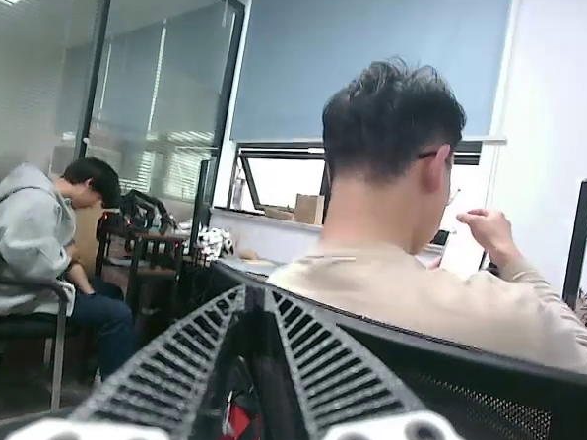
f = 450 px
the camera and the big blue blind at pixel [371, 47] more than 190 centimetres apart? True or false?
true
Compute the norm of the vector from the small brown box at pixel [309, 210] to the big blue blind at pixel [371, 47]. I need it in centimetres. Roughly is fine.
About 100 centimetres.
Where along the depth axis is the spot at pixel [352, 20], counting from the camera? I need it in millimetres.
About 2678 millimetres.
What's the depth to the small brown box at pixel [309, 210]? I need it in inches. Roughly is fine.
Close to 108 inches.
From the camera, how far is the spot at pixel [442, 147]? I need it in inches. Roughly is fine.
It's 21 inches away.
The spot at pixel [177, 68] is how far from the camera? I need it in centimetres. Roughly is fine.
Roughly 322 centimetres.
